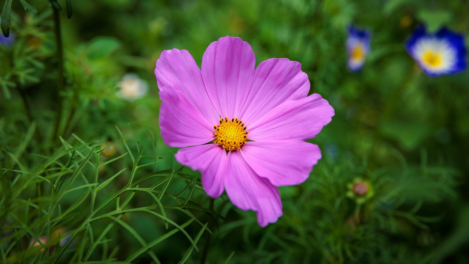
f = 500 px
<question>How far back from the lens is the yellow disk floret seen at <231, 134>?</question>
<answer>8.0 inches</answer>
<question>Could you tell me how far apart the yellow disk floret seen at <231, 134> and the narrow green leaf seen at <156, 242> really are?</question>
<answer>2.2 inches</answer>
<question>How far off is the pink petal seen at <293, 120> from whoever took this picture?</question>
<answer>7.8 inches</answer>
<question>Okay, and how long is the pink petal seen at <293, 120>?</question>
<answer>1.4 inches</answer>
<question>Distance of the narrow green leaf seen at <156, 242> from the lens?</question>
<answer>6.8 inches</answer>
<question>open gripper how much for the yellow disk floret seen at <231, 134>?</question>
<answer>0.5 inches</answer>
